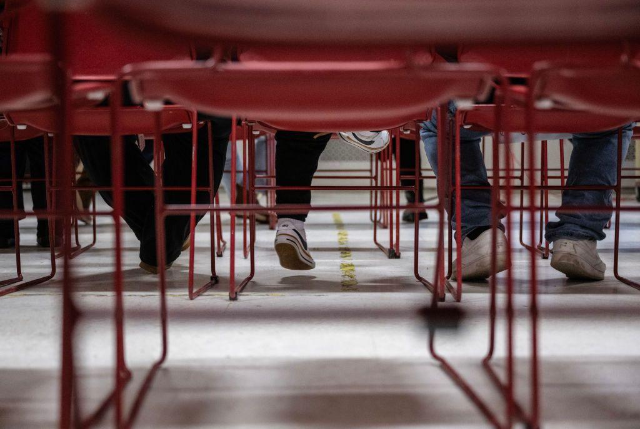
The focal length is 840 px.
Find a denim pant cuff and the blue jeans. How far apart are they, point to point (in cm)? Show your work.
Denim pant cuff: at (568, 236), depth ≈ 196.1 cm
Blue jeans: at (581, 172), depth ≈ 197.3 cm
Gap in the image plane ≈ 15.4 cm
Depth gap = 197.3 - 196.1 = 1.2 cm
Total distance = sqrt(gap in the image plane^2 + depth gap^2) = sqrt(15.4^2 + 1.2^2) = 15.4 cm
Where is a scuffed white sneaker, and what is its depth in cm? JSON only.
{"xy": [481, 256], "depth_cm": 191.6}
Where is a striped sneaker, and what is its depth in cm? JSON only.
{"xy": [292, 245], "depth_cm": 193.0}
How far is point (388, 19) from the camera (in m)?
1.182
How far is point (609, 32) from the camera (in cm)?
117.7
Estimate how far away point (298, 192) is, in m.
2.039
